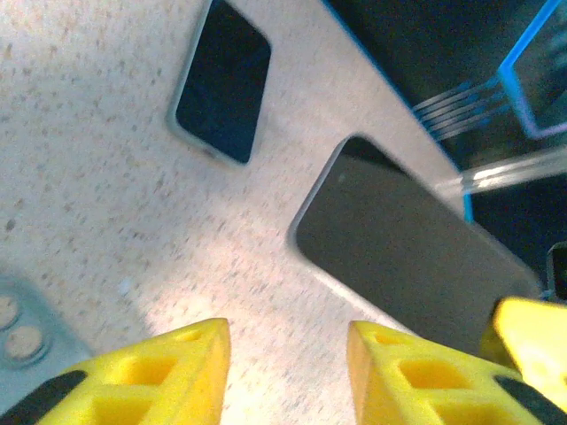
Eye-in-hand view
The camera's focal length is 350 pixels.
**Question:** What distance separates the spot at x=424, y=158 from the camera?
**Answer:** around 24.5 inches

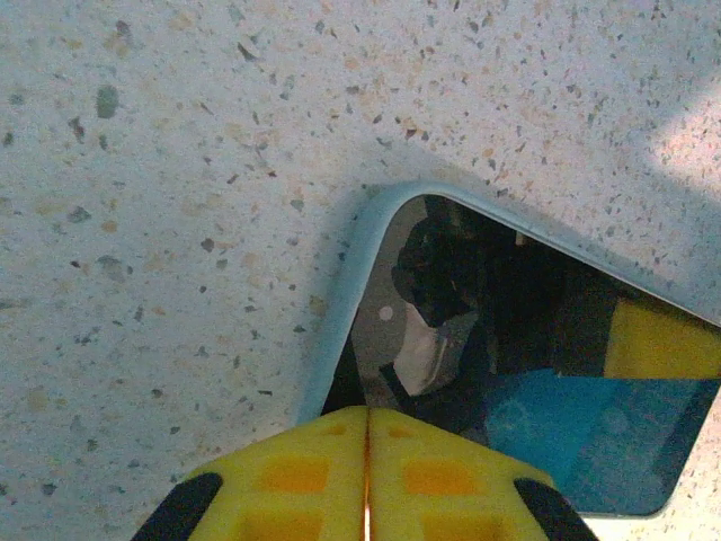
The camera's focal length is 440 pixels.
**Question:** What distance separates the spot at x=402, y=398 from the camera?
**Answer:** around 4.1 inches

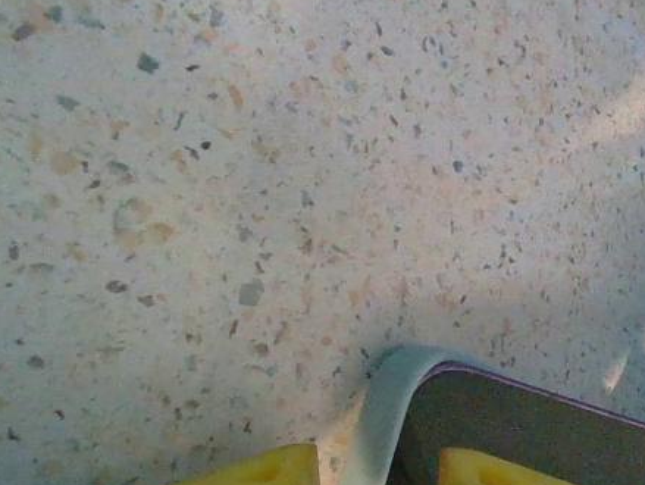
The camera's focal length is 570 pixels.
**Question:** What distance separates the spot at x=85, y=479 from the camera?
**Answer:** around 3.2 inches

